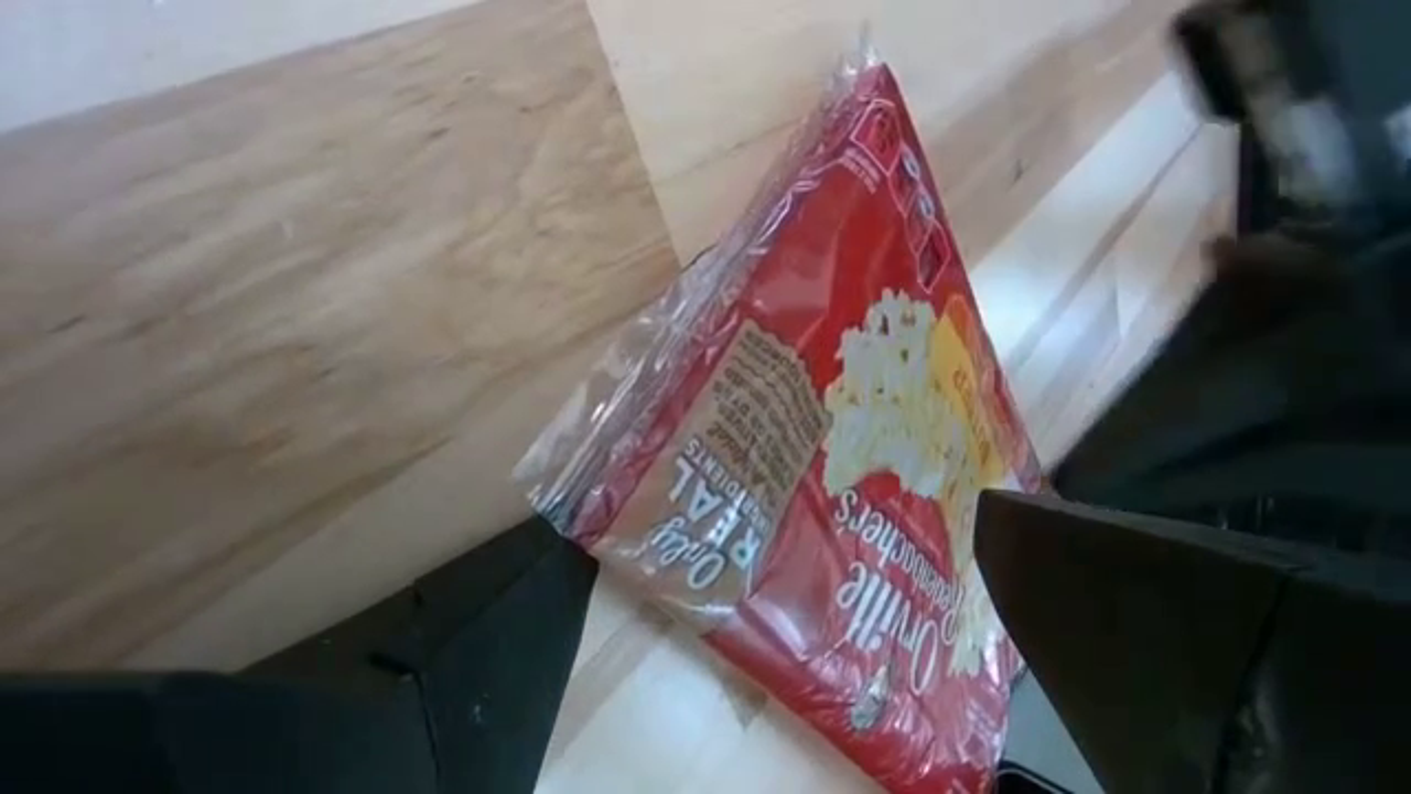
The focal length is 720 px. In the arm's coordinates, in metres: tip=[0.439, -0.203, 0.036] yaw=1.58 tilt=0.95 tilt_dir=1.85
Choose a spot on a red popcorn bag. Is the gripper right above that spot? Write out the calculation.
Red popcorn bag: at (766, 459)
Going straight down, the gripper lands at: (725, 518)
Error right in the image ≈ 0.011 m
Error up in the image ≈ 0.008 m
Image right, in the arm's axes = (cos(yaw), sin(yaw)) = (cos(1.58), sin(1.58)) = (-0.009, 1.000)
Image up, in the arm's axes = (-sin(yaw), cos(yaw)) = (-1.000, -0.009)
Move = error right × image right + error up × image up = 0.011 × (-0.009, 1.000) + 0.008 × (-1.000, -0.009) = (-0.008, 0.011) m
New position = tip + move = (0.439, -0.203) + (-0.008, 0.011) = (0.431, -0.192) m
Distance to move = √((-0.008)² + 0.011²) = 0.014 m
Lined up (within 0.02 m)? 0.014 < 0.02, so yes
